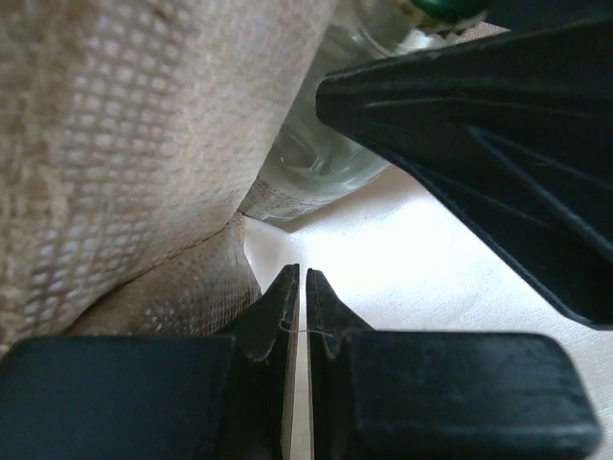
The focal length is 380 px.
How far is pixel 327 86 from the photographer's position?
83 mm

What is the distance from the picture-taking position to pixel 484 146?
69mm

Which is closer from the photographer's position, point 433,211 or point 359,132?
point 359,132

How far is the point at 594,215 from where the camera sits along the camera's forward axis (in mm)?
63

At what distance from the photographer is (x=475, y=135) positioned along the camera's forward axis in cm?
6.8

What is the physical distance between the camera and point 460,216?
0.086 metres

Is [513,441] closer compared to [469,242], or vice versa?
[513,441]

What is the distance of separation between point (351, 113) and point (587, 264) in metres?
0.058

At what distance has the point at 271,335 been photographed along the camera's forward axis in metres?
0.079

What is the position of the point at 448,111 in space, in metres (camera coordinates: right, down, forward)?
(0.025, -0.021, 0.066)

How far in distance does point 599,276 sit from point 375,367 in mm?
68

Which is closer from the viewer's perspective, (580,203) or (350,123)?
(580,203)

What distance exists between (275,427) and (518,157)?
0.064 m

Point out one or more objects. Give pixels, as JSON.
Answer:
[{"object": "clear glass bottle", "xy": [321, 144]}]

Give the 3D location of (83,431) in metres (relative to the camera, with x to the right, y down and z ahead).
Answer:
(-0.018, 0.016, 0.029)

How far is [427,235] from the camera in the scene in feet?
0.670

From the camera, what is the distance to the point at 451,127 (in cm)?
7.0

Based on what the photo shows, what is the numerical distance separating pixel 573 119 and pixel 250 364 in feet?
0.184
